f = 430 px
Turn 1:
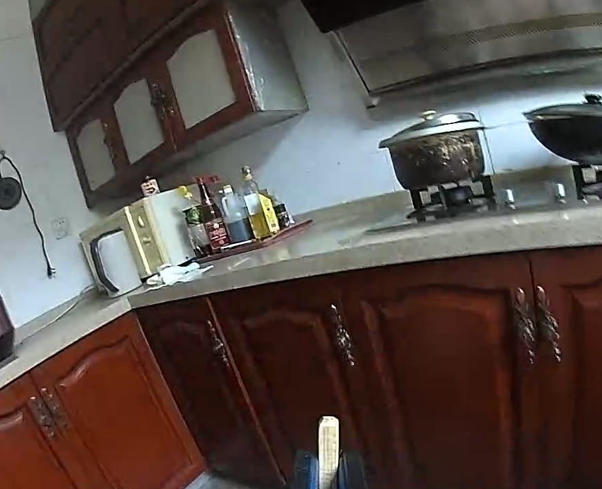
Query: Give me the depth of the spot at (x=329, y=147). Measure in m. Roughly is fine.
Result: It's roughly 1.4 metres from the lens.
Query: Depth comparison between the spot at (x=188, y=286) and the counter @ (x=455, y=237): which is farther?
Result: The spot at (x=188, y=286) is the farther one.
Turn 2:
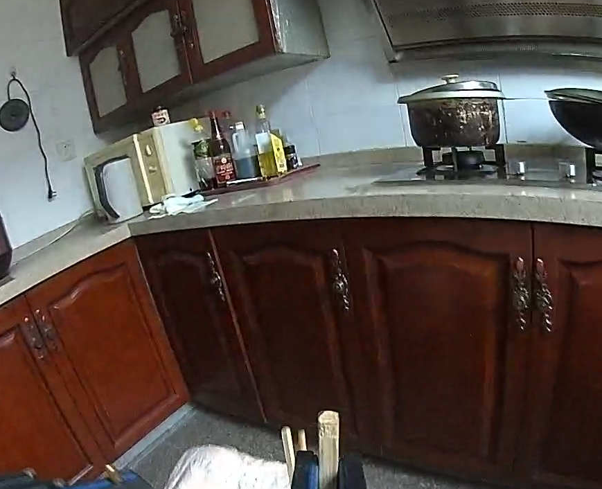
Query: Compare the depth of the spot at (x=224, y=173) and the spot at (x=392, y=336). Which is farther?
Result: Farther: the spot at (x=224, y=173)
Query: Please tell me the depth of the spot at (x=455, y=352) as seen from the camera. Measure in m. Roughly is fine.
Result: Around 0.9 metres.
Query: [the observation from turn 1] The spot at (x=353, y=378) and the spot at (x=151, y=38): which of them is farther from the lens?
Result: The spot at (x=151, y=38), I'd say.
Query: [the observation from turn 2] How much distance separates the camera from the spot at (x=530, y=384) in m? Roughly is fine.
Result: About 0.8 metres.
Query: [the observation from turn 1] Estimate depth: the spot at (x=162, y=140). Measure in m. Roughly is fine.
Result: Roughly 1.5 metres from the viewpoint.
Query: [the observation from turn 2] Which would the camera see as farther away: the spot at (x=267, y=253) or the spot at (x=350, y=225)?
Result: That's the spot at (x=267, y=253).
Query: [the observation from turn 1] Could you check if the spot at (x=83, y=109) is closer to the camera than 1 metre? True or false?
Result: False.
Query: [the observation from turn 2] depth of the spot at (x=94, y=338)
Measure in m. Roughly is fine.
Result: It's 1.2 metres away.
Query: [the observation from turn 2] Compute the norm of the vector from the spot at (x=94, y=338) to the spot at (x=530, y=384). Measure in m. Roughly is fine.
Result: Just about 1.2 metres.
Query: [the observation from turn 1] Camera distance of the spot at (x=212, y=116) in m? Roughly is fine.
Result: That's 1.3 metres.
